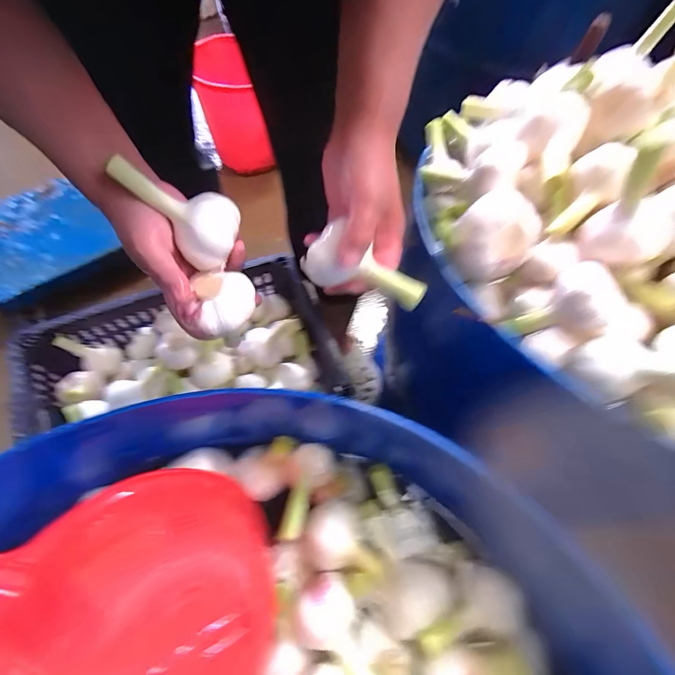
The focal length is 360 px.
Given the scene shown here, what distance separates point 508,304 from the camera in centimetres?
34.7

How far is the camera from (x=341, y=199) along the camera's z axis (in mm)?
274

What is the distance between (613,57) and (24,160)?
69.28 inches

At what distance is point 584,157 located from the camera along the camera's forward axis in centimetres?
32.5

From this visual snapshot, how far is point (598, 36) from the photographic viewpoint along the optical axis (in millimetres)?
593

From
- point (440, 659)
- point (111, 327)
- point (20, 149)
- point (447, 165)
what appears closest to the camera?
point (440, 659)

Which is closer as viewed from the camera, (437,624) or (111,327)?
(437,624)

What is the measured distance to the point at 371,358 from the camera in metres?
0.781

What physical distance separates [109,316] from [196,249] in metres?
0.404

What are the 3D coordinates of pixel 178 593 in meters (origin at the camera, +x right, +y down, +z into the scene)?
(-0.105, 0.170, 0.237)

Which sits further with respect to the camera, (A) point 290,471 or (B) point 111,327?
(B) point 111,327

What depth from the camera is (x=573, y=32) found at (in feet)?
2.301

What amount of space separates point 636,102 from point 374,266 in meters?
0.301

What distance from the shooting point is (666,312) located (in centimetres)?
29.8

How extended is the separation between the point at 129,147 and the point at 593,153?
0.411 meters

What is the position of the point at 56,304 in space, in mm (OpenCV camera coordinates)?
(-643, -75, 816)

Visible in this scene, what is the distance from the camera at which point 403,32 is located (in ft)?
0.829

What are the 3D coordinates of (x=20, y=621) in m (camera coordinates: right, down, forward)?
(-0.195, 0.175, 0.219)

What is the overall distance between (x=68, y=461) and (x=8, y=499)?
50 mm

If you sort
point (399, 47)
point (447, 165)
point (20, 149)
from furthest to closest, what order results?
point (20, 149) → point (447, 165) → point (399, 47)

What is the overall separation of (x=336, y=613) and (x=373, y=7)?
0.464 metres

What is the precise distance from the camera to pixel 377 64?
25.3cm
